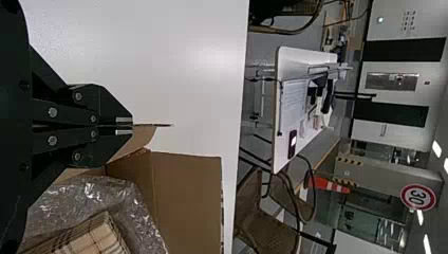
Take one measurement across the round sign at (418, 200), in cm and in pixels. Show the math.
True size ~ 44.3 cm
Edge pixels: (418, 184), (418, 210)
Apparent size = 210 - 184 = 26 px
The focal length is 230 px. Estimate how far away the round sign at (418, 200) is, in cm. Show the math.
Distance from the camera = focal length * true size / apparent size = 230 * 44.3 / 26 = 391.9 cm
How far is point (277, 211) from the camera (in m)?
3.439
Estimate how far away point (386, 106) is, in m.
8.357
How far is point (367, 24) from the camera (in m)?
8.128
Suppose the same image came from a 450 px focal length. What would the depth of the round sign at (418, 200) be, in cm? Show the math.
Distance from the camera = focal length * true size / apparent size = 450 * 44.3 / 26 = 766.7 cm
